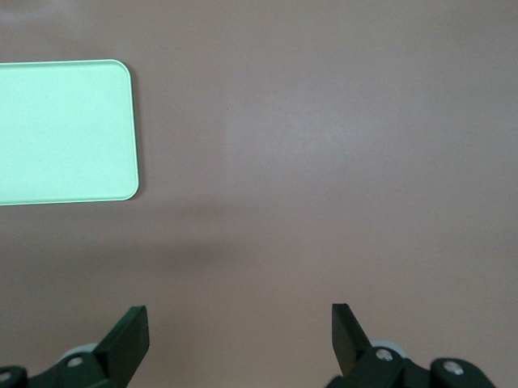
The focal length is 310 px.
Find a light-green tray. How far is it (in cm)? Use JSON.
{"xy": [69, 149], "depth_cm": 60.1}
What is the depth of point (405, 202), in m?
0.622
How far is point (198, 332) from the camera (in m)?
0.648
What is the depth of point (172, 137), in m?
0.605
